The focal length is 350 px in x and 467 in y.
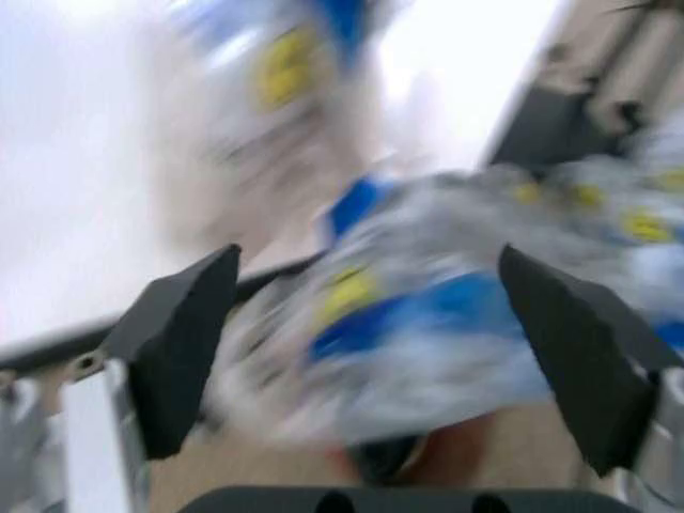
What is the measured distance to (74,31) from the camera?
286 mm

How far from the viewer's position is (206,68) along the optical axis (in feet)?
0.963

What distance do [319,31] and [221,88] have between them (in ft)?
0.381

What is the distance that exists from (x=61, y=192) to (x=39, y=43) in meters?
0.123

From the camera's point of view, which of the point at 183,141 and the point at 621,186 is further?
the point at 621,186

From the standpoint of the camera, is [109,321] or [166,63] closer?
[166,63]

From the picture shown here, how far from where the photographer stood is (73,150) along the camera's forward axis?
1.122 feet

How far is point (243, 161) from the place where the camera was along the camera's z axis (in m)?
0.340

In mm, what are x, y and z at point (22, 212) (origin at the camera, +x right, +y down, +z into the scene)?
(-329, -34, 354)

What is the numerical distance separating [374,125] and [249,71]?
138 mm

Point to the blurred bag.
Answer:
(428, 321)

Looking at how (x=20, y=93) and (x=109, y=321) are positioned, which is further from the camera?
(x=109, y=321)

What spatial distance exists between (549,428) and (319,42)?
2.239 feet

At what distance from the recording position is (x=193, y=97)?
302 mm

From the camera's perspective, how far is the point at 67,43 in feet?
0.947

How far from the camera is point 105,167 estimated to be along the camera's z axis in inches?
14.45

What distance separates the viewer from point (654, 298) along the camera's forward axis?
0.739 metres

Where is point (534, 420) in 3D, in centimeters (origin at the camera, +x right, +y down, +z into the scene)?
(38.1, 24.3, 68.0)
